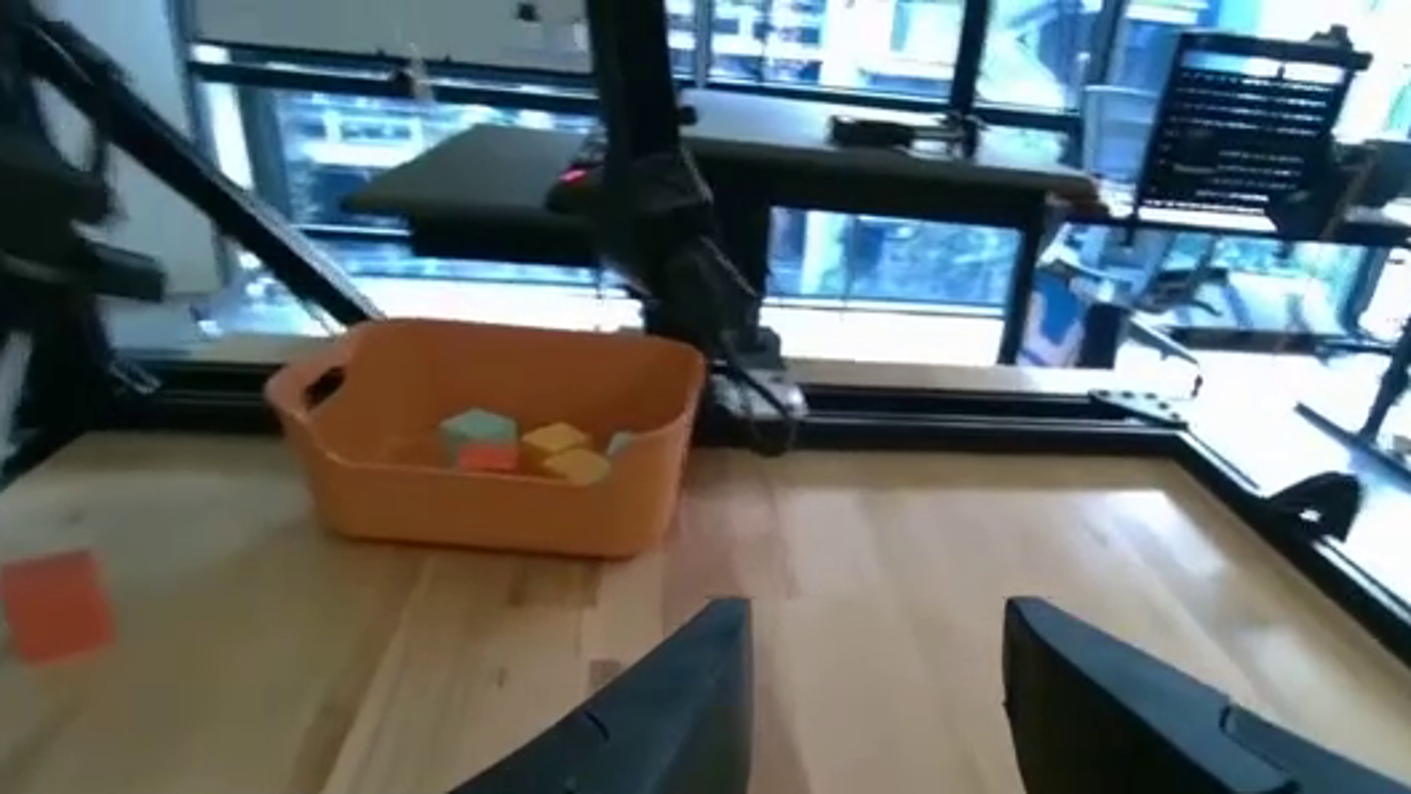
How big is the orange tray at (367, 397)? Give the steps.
True span ≈ 19.0 cm
Edges: (282, 420), (684, 452)
Apparent span = sqrt((684 - 282)^2 + (452 - 420)^2) = 403 px
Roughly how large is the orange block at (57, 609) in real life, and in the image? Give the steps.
True span ≈ 4.0 cm
Edges: (43, 557), (69, 652)
Apparent span = sqrt((69 - 43)^2 + (652 - 557)^2) = 98 px
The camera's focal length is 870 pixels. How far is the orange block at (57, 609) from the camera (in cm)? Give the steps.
Depth = focal length * true span / apparent span = 870 * 4.0 / 98 = 35.5 cm
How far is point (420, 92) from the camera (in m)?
2.658
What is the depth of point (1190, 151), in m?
2.035
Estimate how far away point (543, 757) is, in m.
0.066
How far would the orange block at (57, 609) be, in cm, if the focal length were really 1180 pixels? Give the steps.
Depth = focal length * true span / apparent span = 1180 * 4.0 / 98 = 48.2 cm
